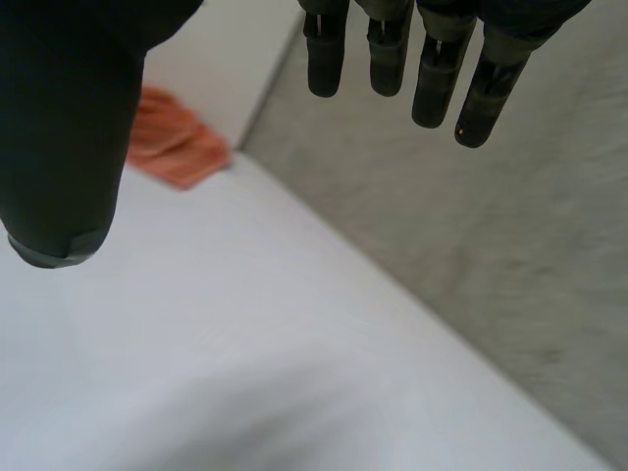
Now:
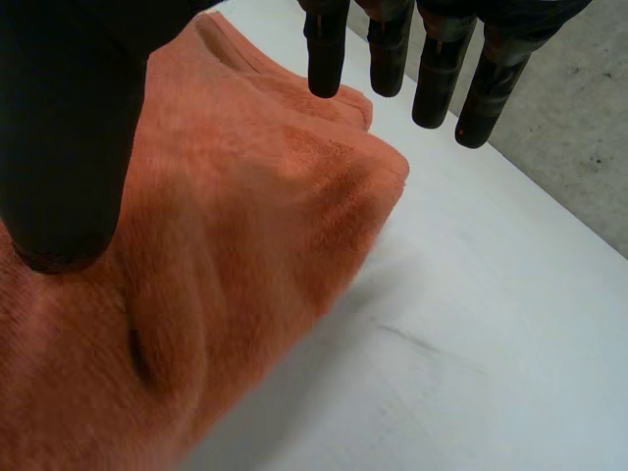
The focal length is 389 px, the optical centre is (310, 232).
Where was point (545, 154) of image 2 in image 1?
[501, 340]
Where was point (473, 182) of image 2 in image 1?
[432, 388]
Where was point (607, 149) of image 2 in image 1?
[560, 340]
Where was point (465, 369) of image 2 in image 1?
out of view
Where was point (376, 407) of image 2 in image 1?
out of view
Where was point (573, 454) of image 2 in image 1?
out of view
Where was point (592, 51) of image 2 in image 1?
[527, 247]
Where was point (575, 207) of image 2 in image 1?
[540, 398]
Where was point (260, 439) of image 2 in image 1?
out of view
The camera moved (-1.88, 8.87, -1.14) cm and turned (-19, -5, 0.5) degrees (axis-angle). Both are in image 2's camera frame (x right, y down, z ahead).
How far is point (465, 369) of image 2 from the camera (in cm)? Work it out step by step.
Same point in image 1: out of view, so can't triangulate
Depth by eye: about 23.8 cm
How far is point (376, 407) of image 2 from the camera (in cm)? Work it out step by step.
Same point in image 1: out of view, so can't triangulate
Depth by eye: about 19.0 cm
